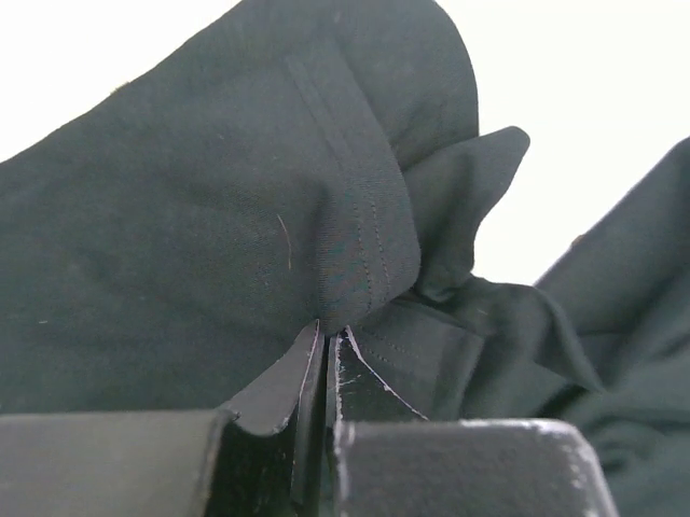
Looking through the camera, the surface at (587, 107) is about 179 millimetres away.
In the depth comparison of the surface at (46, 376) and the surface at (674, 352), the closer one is the surface at (46, 376).
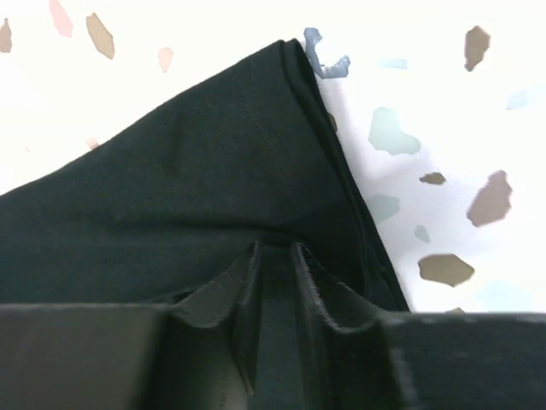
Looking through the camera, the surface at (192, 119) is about 151 millimetres away.
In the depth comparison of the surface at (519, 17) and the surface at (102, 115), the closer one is the surface at (519, 17).
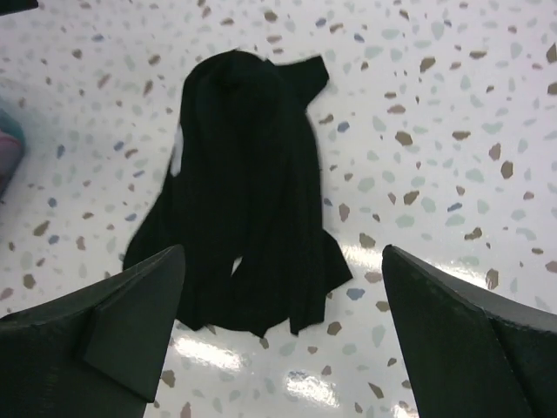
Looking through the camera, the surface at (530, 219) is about 347 millimetres away.
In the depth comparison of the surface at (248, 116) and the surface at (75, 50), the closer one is the surface at (248, 116).
